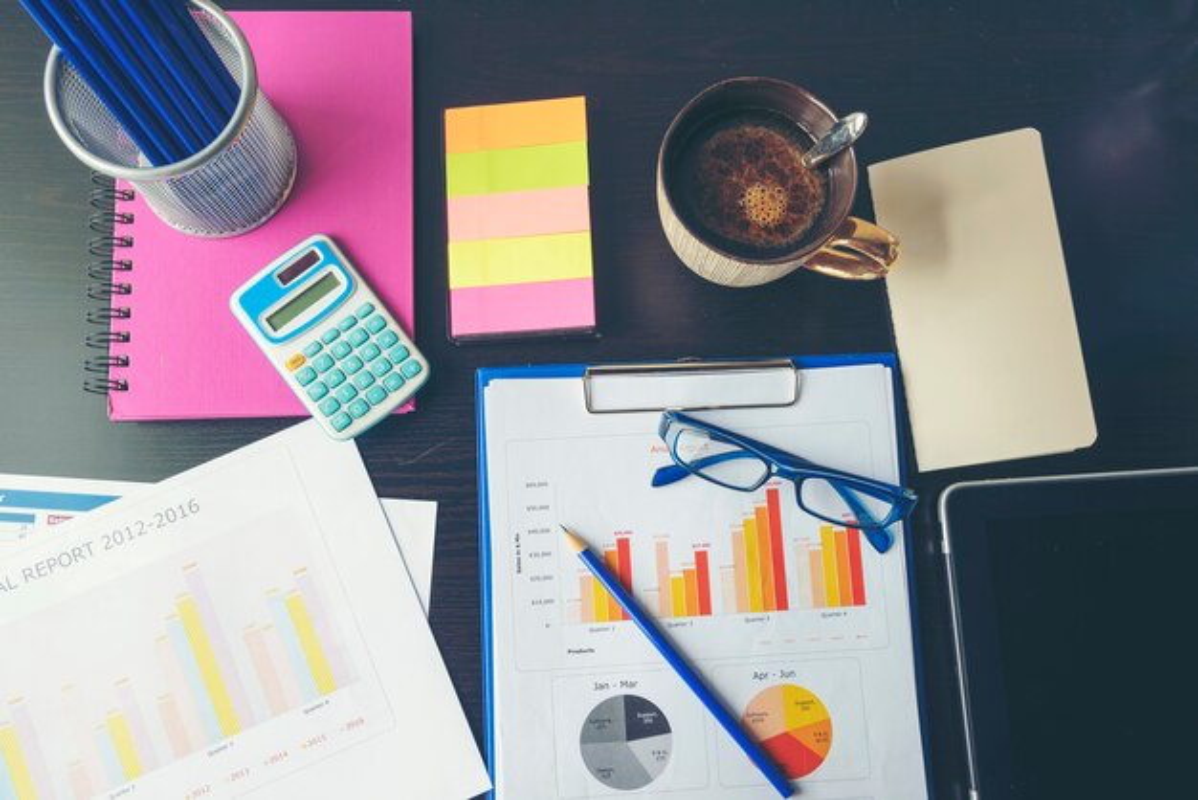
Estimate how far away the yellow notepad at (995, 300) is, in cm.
61.9
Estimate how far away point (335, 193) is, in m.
0.612
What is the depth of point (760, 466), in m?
0.596
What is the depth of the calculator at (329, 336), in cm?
59.1
